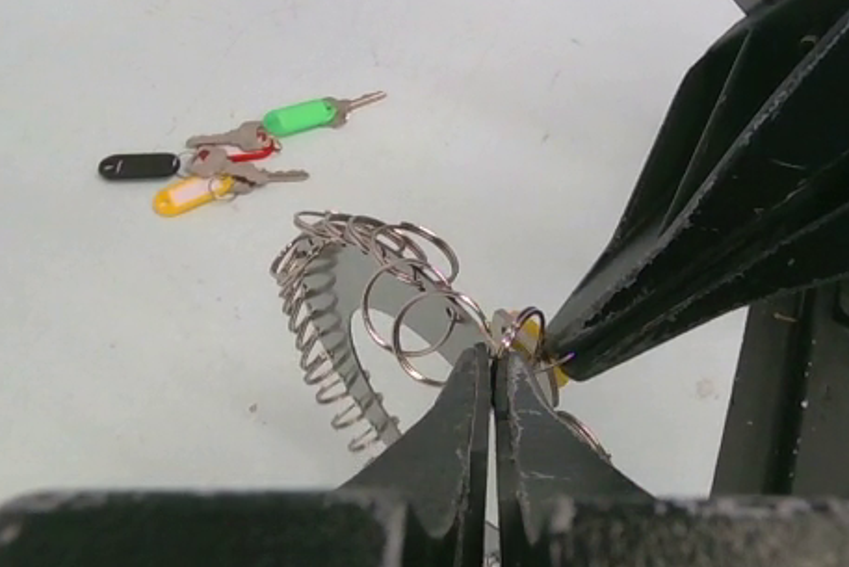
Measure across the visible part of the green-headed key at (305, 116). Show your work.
Actual size ≈ 7.5 cm
Edge pixels: (265, 125), (372, 103)
Size in the image = √((372 − 265)² + (125 − 103)²) = 109 px
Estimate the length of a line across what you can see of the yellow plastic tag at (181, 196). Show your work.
Actual size ≈ 4.8 cm
Edge pixels: (154, 208), (230, 177)
Size in the image = √((230 − 154)² + (208 − 177)²) = 82 px
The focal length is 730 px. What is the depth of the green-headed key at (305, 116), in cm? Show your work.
Depth = focal length × actual size ÷ size in the image = 730 × 7.5 ÷ 109 = 50.2 cm
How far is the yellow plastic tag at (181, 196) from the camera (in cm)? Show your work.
Depth = focal length × actual size ÷ size in the image = 730 × 4.8 ÷ 82 = 42.7 cm
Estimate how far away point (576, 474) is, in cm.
8.5
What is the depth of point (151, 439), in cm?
37.2
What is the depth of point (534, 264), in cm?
45.6
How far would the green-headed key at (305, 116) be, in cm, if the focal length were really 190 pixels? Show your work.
Depth = focal length × actual size ÷ size in the image = 190 × 7.5 ÷ 109 = 13.1 cm
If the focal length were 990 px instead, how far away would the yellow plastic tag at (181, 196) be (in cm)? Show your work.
Depth = focal length × actual size ÷ size in the image = 990 × 4.8 ÷ 82 = 58.0 cm
